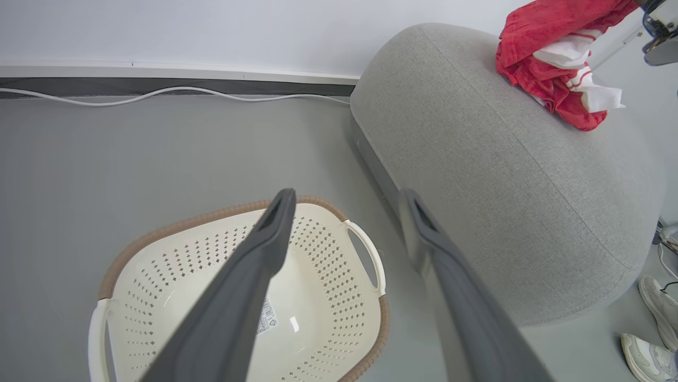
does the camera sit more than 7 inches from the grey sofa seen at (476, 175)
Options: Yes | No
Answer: Yes
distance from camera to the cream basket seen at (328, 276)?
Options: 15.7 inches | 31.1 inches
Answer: 15.7 inches
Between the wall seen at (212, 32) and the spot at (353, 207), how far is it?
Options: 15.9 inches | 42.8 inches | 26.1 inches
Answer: 15.9 inches
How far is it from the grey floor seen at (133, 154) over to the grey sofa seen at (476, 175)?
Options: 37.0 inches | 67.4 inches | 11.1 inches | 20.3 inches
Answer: 20.3 inches
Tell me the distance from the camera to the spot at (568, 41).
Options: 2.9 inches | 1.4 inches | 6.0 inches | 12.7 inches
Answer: 12.7 inches
